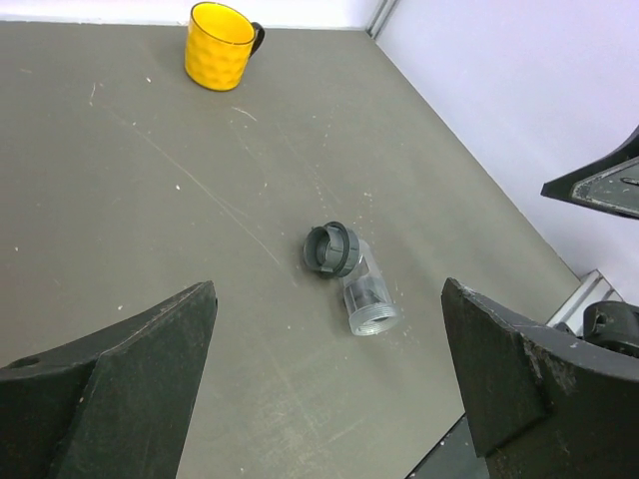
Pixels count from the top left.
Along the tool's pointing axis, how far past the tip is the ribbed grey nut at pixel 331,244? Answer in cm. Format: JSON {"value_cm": 19.5}
